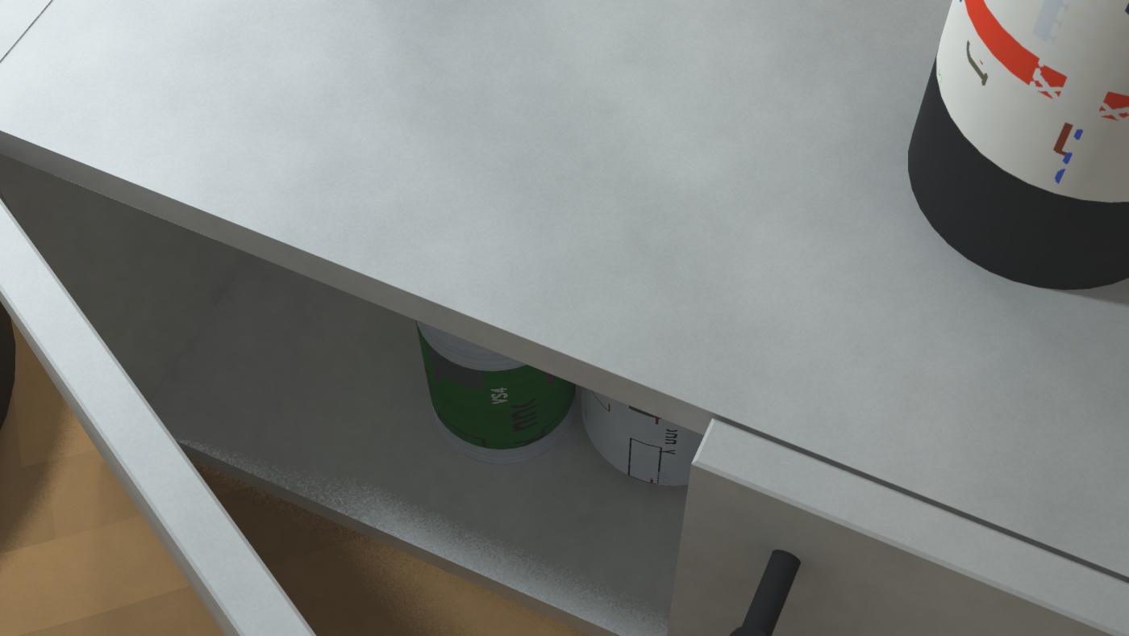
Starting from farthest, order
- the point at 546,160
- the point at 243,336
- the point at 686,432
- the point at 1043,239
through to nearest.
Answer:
1. the point at 243,336
2. the point at 686,432
3. the point at 546,160
4. the point at 1043,239

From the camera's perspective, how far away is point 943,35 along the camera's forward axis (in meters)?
0.373

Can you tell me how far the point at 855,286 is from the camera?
39.2 cm

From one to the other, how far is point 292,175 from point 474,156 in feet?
0.167

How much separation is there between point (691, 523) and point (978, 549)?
0.256 ft

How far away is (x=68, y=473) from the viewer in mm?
600

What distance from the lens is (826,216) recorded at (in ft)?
1.323

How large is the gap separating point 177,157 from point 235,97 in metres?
0.026

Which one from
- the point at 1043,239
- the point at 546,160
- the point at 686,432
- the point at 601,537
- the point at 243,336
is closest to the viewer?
the point at 1043,239

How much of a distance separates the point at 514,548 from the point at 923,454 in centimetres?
23.3

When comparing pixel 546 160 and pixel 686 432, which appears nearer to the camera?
pixel 546 160

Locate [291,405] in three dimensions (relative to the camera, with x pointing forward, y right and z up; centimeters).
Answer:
(59.8, -11.0, -3.5)

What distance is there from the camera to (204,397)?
601 mm

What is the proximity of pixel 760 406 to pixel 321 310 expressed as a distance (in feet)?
0.956

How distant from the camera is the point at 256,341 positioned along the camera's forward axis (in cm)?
61.4

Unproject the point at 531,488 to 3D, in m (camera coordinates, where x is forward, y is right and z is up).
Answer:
(0.578, -0.013, -0.067)

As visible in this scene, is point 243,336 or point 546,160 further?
point 243,336

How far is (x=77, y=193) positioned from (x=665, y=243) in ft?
0.707

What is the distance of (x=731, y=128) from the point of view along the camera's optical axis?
41.9 cm

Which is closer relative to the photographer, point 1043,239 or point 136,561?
point 1043,239

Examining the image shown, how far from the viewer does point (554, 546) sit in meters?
0.566

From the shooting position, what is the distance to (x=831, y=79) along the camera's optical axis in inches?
16.85

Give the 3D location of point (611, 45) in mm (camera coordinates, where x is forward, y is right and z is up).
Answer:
(436, 14, 80)
